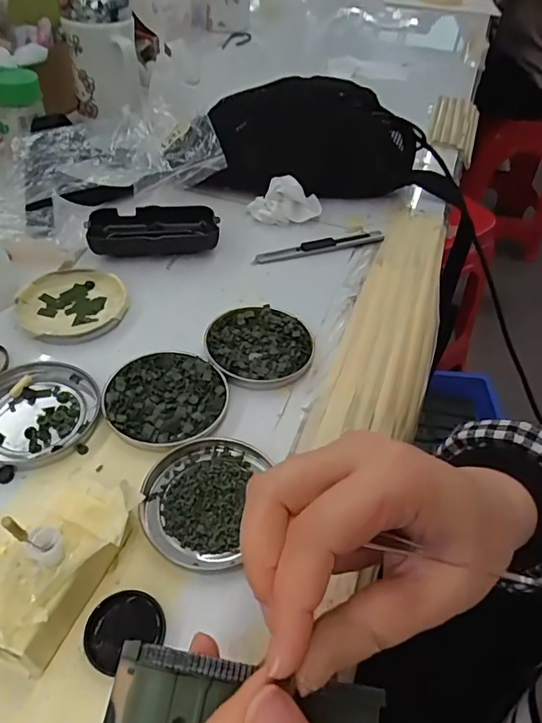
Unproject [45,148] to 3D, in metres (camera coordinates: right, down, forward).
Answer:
(-0.212, -0.200, 0.483)

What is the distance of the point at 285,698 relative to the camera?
160mm

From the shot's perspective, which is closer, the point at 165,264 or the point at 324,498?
the point at 324,498

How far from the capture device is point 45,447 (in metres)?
0.31

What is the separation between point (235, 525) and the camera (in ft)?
0.91

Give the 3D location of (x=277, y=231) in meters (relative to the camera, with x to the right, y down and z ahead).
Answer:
(0.006, -0.128, 0.506)

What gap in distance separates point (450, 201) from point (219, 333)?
0.34 metres

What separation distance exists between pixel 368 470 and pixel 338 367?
0.622 feet

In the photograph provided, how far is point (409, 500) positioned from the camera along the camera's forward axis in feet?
0.58

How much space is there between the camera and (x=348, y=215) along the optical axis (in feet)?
1.76

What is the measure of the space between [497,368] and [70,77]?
1.33 metres

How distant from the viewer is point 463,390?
4.086ft

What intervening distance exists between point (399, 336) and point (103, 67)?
1.487ft

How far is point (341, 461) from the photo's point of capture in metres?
0.19

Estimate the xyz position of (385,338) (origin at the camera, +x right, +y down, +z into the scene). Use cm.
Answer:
(8.9, -1.8, 40.1)

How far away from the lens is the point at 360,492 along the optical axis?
0.18 metres

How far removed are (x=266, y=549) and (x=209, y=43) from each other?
1042 mm

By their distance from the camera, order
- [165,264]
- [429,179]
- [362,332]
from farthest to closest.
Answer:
[429,179] → [165,264] → [362,332]

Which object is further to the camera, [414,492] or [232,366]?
[232,366]

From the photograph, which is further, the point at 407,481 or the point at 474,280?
the point at 474,280

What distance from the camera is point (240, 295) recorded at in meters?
0.42

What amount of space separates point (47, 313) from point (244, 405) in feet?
0.58

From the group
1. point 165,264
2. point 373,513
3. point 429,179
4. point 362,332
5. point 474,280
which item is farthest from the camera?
point 474,280
